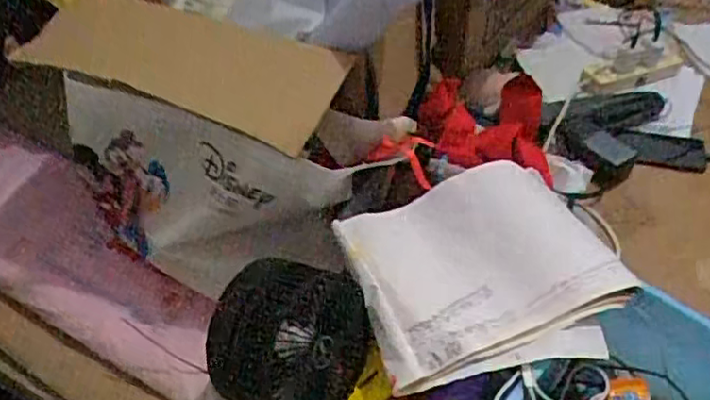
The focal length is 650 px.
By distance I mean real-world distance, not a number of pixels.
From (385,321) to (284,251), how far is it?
6.19 inches

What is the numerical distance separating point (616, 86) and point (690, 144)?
16.6cm

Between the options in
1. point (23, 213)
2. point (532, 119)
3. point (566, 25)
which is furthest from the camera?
point (566, 25)

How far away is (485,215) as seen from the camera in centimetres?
77.8

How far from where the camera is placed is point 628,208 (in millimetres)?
998

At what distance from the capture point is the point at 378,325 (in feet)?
2.23

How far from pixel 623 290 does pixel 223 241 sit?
446mm

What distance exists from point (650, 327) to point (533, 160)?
0.46 metres

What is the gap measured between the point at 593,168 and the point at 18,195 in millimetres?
881

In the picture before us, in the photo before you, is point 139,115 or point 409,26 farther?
point 409,26

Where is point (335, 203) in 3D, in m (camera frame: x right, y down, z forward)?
(-0.022, 0.004, 0.760)

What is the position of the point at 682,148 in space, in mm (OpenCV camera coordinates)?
(561, -88, 1121)

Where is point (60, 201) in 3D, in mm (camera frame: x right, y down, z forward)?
(-423, 2, 940)

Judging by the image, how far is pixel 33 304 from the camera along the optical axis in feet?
2.84

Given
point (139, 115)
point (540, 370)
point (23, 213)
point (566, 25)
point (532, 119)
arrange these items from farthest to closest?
point (566, 25)
point (532, 119)
point (23, 213)
point (139, 115)
point (540, 370)

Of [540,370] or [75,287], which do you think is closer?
[540,370]

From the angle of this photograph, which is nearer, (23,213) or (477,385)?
(477,385)

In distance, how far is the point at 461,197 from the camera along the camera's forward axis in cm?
76.3

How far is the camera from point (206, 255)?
2.549 ft

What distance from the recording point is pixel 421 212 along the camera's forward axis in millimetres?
769

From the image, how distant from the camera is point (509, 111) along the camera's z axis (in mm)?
1092

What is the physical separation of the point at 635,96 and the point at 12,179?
3.484 ft

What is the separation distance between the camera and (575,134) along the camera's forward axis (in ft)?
3.64
